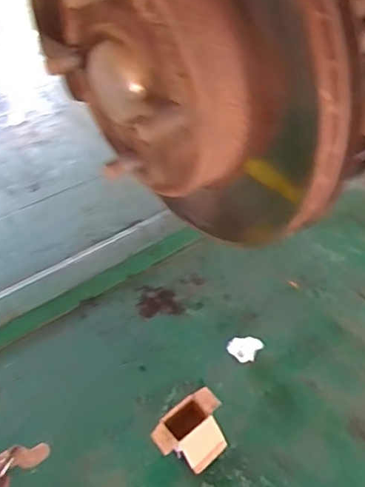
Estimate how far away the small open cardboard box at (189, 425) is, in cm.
148.7
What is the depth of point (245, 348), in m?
1.750
